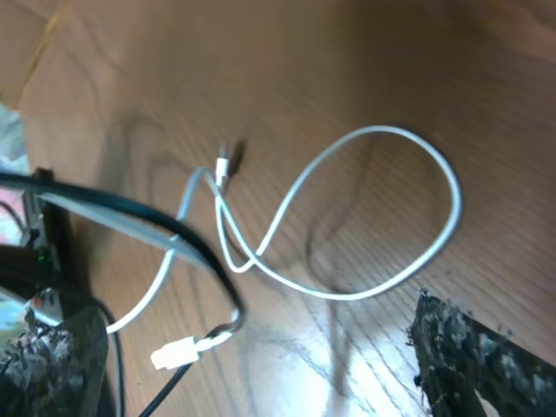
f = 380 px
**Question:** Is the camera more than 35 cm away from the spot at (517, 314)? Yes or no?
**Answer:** no

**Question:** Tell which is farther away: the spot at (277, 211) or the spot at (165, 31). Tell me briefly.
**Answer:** Probably the spot at (165, 31).

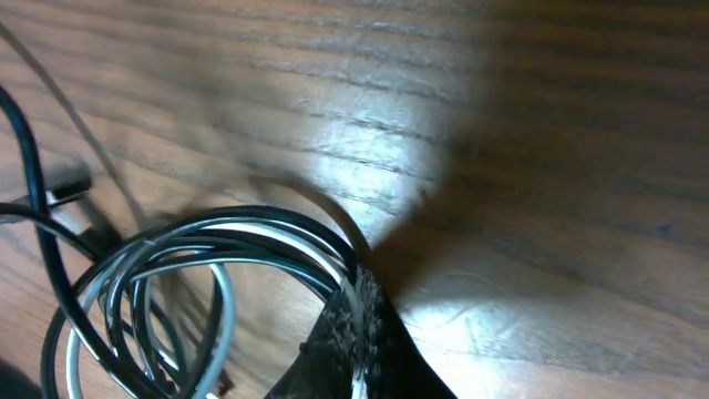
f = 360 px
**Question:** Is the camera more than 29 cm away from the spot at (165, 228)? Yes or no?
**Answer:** no

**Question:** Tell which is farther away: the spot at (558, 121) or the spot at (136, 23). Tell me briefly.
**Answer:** Probably the spot at (136, 23).

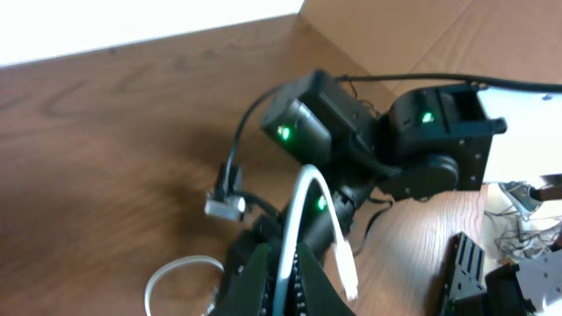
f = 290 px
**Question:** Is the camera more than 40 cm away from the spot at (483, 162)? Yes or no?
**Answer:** no

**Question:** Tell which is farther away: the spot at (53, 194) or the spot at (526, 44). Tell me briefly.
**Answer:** Probably the spot at (526, 44).

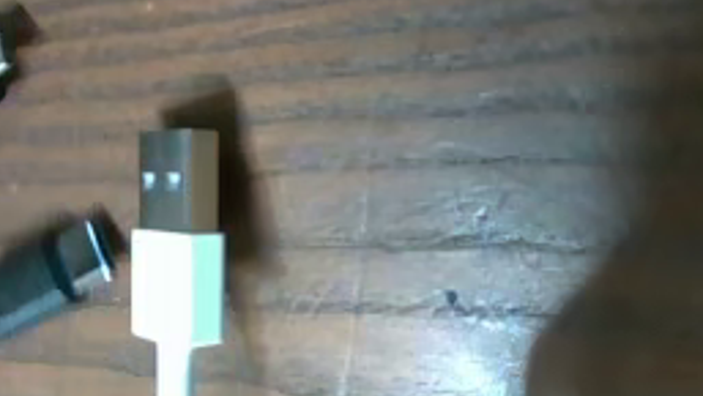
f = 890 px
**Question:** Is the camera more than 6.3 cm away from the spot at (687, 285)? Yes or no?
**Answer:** yes

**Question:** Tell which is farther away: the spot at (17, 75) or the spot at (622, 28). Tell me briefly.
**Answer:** Probably the spot at (17, 75).

